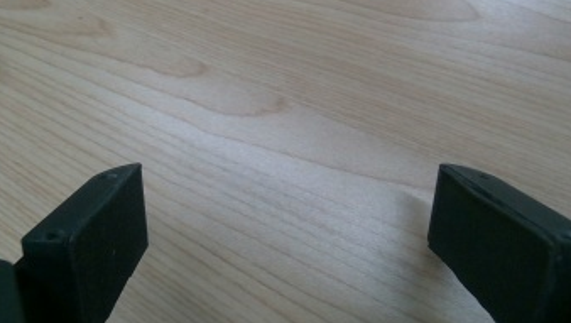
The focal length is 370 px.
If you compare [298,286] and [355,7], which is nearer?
[298,286]

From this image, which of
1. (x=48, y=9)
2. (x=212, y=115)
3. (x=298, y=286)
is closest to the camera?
(x=298, y=286)

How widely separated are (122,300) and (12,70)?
0.106 m

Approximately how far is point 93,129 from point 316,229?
0.087 meters

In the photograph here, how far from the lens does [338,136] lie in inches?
4.83

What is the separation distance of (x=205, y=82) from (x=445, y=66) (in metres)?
0.084

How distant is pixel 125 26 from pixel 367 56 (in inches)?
3.79

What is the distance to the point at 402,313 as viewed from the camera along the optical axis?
0.104m

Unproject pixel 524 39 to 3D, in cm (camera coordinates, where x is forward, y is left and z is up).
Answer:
(13.1, -8.1, 4.2)

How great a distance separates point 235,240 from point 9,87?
112mm

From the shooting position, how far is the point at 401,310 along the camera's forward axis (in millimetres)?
104

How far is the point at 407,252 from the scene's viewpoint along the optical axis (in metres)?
0.109

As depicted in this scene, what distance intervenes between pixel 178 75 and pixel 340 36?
6.2 centimetres

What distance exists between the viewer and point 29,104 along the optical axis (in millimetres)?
134

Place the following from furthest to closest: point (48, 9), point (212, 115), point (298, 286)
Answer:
point (48, 9) > point (212, 115) > point (298, 286)

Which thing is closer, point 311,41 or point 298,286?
point 298,286

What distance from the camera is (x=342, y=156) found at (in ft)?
0.394

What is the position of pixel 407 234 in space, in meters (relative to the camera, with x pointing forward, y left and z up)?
(0.111, -0.036, -0.021)

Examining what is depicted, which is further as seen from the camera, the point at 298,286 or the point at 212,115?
the point at 212,115

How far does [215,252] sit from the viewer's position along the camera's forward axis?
0.367ft

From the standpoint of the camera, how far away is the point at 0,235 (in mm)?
117

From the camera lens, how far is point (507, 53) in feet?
0.425

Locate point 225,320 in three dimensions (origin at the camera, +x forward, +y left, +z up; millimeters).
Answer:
(105, 18, -46)
